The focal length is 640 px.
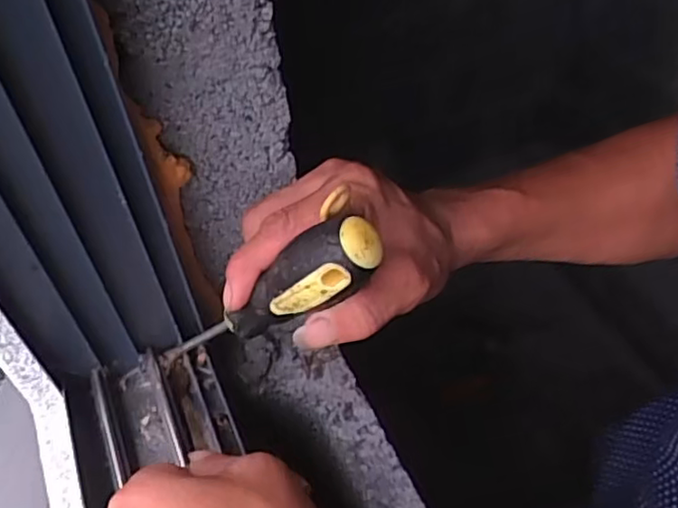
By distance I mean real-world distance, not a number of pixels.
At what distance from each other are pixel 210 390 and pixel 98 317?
0.255 feet

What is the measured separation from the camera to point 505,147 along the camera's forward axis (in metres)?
1.661

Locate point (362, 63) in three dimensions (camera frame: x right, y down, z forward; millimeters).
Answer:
(55, -455, 1524)

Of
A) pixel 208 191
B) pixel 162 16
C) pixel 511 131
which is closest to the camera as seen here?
pixel 162 16

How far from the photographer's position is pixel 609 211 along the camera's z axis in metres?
0.391

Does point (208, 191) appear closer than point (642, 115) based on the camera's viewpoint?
Yes

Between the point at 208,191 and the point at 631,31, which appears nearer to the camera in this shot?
the point at 208,191

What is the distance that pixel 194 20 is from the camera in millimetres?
293

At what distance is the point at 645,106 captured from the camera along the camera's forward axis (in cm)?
155.4

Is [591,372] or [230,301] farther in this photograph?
[591,372]

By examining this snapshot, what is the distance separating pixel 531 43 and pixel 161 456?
1418 millimetres

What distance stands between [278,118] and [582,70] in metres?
1.386

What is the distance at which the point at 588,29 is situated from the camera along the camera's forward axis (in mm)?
1481

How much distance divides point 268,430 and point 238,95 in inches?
9.04

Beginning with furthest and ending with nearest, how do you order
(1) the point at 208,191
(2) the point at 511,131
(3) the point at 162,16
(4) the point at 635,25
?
(2) the point at 511,131, (4) the point at 635,25, (1) the point at 208,191, (3) the point at 162,16

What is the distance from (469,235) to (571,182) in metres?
0.077

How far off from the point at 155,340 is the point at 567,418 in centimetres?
131.3

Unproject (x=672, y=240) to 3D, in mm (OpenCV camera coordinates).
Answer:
(218, -9, 416)

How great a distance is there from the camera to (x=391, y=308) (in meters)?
0.303

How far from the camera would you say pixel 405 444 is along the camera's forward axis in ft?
4.740

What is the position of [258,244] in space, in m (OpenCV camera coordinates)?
(-0.038, -0.005, 0.303)

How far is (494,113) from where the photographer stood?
1623mm

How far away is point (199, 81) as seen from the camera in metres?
0.315
